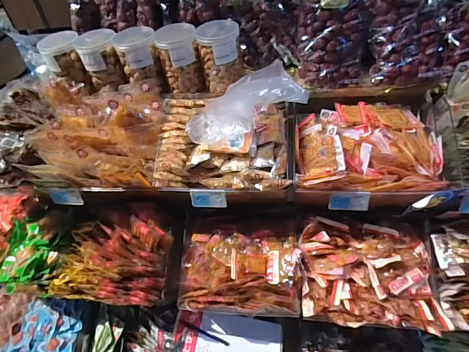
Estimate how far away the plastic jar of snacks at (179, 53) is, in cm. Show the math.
Endpoints: (173, 23), (186, 93)
Actual size ~ 17.5 cm
Size in the image = sqrt((186 - 173)**2 + (93 - 23)**2) = 71 px
Focal length ~ 320 px
Depth = focal length * actual size / size in the image = 320 * 17.5 / 71 = 78.9 cm
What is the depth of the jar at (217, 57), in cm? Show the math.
Endpoints: (213, 20), (223, 93)
Actual size ~ 17.5 cm
Size in the image = sqrt((223 - 213)**2 + (93 - 20)**2) = 74 px
Depth = focal length * actual size / size in the image = 320 * 17.5 / 74 = 75.7 cm
